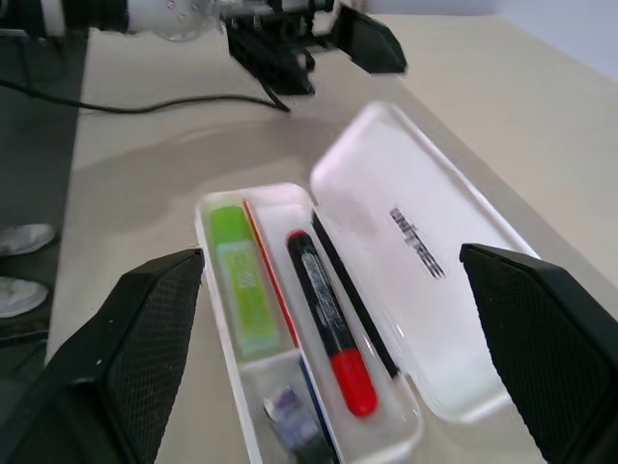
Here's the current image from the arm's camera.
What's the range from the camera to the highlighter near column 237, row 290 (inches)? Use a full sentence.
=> The highlighter near column 237, row 290 appears at a camera distance of 9 in.
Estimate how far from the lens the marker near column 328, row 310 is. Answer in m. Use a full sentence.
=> In camera coordinates, the marker near column 328, row 310 has a depth of 0.22 m.
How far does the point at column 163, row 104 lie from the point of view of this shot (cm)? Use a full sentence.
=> From the viewpoint of this photo, the point at column 163, row 104 is 39 cm away.
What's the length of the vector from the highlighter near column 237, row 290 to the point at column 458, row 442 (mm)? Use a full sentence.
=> The straight-line distance between the highlighter near column 237, row 290 and the point at column 458, row 442 is 148 mm.
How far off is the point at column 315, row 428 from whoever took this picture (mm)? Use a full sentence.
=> The z-distance from the camera to the point at column 315, row 428 is 183 mm.
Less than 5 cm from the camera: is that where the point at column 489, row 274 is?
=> Nope.
